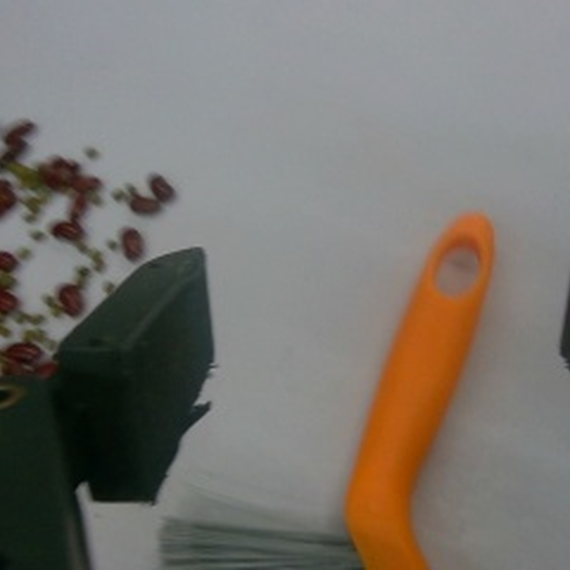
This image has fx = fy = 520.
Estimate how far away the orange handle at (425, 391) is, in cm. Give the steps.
Actual span ≈ 2.5 cm
Edge pixels: (378, 381), (452, 397)
Apparent span = √((452 - 378)² + (397 - 381)²) = 76 px
Distance = focal length × actual span / apparent span = 520 × 2.5 / 76 = 17.1 cm
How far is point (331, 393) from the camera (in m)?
0.18
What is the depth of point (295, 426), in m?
0.18
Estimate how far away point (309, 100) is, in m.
0.24
